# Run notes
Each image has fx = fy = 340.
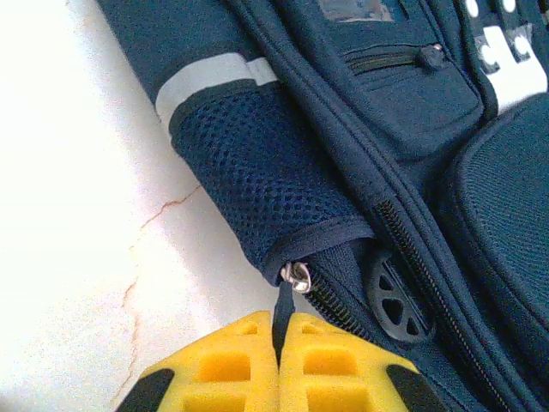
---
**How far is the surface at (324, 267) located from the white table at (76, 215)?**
Roughly 99 millimetres in a straight line.

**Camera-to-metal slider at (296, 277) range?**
Approximately 102 millimetres.

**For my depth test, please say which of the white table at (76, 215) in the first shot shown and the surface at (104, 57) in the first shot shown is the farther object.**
The more distant is the surface at (104, 57) in the first shot shown.

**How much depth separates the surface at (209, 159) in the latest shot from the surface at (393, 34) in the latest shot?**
By about 55 millimetres.

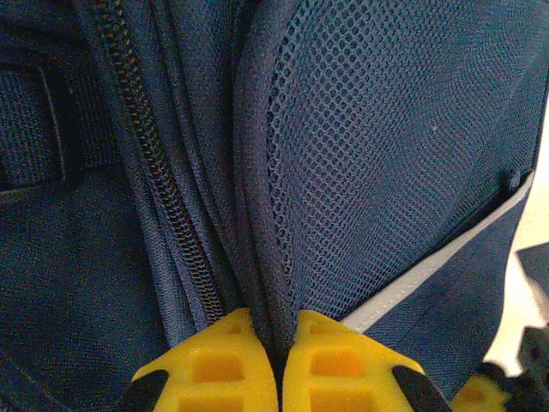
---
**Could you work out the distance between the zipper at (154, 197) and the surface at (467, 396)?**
About 160 millimetres, straight-line.

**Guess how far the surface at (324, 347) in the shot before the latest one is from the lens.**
Approximately 72 millimetres.

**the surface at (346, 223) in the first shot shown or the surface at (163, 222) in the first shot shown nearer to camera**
Pretty sure it's the surface at (346, 223) in the first shot shown.

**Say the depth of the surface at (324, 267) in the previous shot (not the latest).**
Its depth is about 103 millimetres.

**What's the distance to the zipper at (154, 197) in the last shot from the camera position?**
Around 94 millimetres.

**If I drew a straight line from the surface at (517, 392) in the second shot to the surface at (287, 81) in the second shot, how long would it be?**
Estimated: 164 millimetres.

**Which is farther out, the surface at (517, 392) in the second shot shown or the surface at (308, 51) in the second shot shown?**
That's the surface at (517, 392) in the second shot shown.

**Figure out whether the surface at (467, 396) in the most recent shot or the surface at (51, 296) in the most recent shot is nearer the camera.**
Going with the surface at (51, 296) in the most recent shot.

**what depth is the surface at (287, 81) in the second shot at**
I'd say 71 millimetres.

